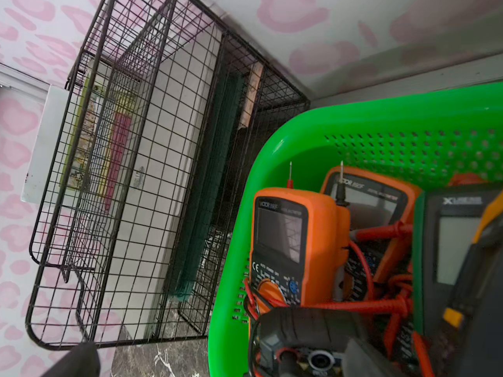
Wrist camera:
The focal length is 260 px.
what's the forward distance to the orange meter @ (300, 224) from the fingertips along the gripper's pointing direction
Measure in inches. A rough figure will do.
4
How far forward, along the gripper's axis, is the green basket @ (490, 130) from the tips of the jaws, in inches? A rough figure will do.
3
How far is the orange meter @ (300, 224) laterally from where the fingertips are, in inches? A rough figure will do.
2 right
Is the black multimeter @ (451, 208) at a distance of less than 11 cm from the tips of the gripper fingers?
nope
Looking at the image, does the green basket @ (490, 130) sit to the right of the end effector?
yep
